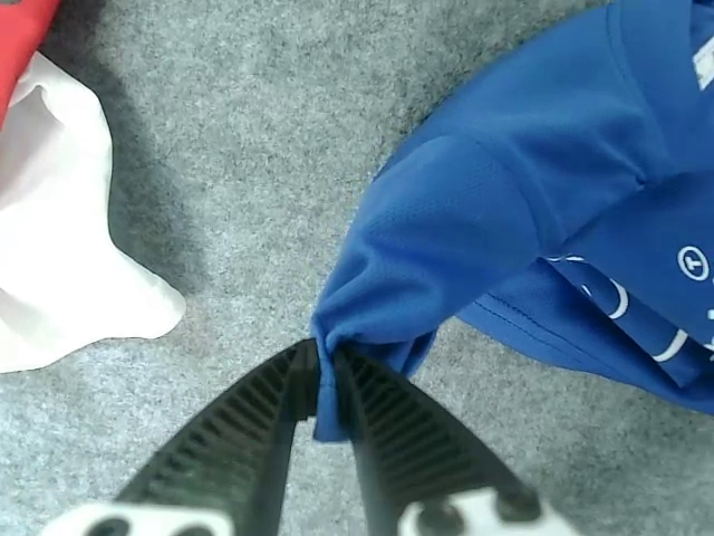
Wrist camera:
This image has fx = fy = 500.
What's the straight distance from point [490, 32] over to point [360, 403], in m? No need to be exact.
approximately 0.16 m

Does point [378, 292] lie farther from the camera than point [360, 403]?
yep

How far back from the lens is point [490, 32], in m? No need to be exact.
approximately 0.20 m

